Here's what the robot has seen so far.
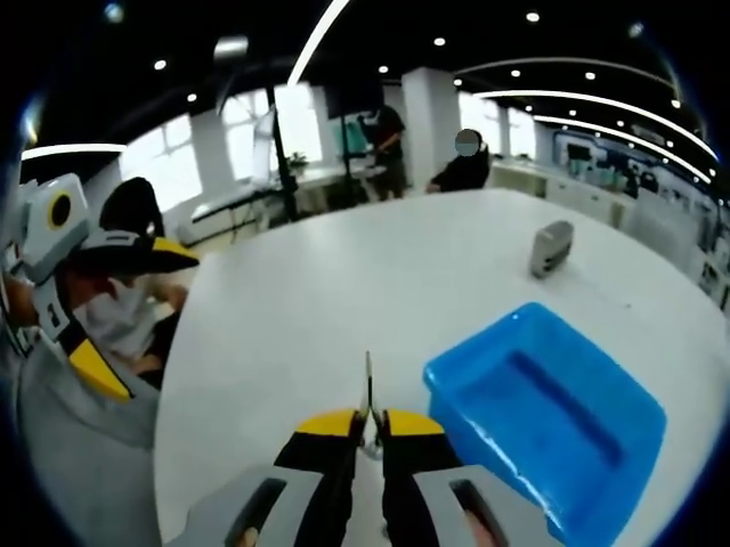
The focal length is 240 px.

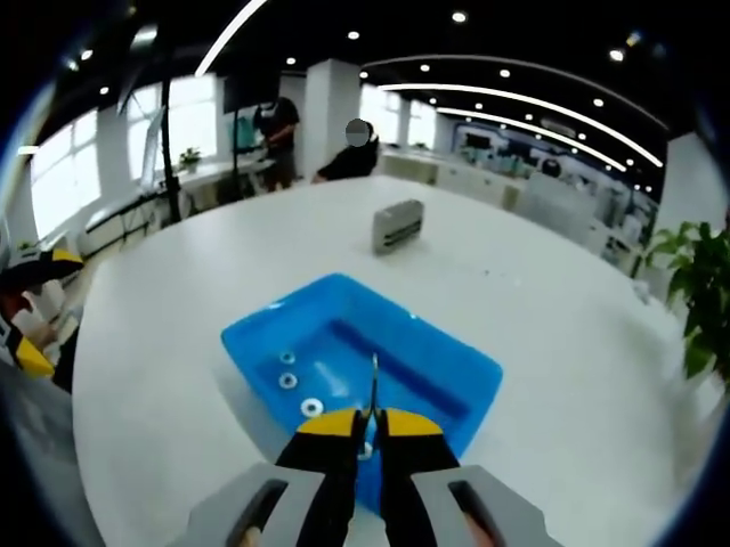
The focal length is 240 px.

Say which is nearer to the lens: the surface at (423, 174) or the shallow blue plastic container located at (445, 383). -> The shallow blue plastic container located at (445, 383).
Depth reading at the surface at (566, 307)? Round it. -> ~0.3 m.
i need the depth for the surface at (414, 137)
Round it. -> ~5.1 m.
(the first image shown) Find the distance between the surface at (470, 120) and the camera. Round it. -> ~3.7 m.
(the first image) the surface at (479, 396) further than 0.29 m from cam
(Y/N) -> N.
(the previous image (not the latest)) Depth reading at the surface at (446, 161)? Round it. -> ~3.2 m.
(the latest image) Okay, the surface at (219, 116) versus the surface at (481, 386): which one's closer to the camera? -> The surface at (481, 386).
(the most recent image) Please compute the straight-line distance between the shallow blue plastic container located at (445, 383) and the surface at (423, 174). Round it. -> ~3.7 m.
